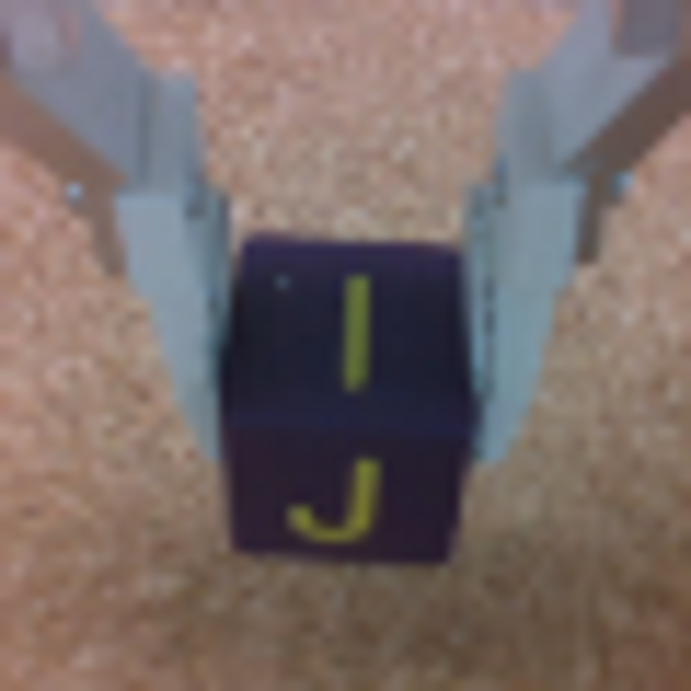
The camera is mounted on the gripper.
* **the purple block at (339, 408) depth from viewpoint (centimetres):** 18
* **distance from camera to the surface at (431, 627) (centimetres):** 23
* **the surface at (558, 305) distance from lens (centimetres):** 28
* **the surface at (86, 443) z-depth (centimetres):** 26
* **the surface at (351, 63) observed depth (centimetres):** 33
